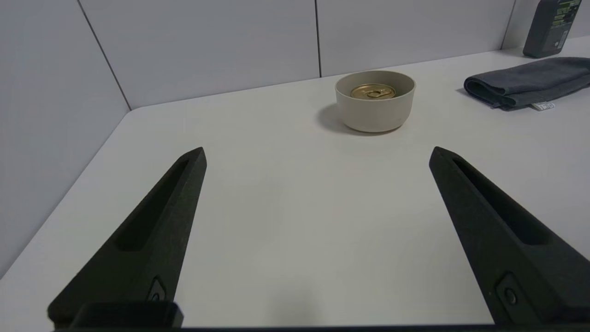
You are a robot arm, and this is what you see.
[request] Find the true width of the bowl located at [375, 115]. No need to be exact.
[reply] Approximately 10 centimetres.
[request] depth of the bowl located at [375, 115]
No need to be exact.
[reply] Approximately 40 centimetres.
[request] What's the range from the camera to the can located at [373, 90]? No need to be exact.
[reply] Approximately 46 centimetres.
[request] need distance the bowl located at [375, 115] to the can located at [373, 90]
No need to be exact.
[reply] Approximately 8 centimetres.
